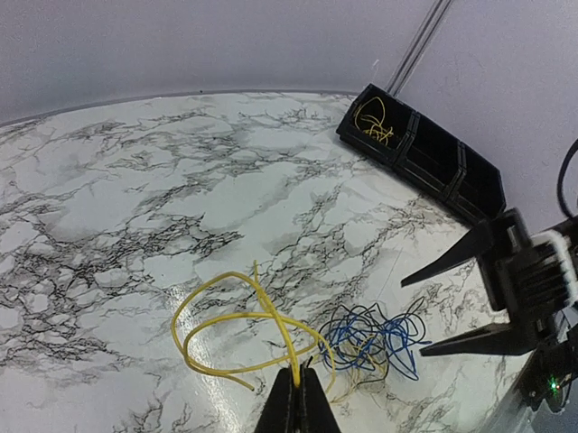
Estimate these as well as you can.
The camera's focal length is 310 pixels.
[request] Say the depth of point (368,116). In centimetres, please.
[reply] It's 63.9 centimetres away.
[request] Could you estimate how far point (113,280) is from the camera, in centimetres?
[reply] Point (113,280) sits about 28.4 centimetres away.
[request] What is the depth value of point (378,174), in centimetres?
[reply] Its depth is about 54.0 centimetres.
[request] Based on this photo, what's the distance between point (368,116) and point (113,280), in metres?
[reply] approx 0.587 metres
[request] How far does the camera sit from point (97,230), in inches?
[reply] Roughly 12.2 inches from the viewpoint.
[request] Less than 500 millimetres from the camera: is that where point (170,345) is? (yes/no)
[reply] yes
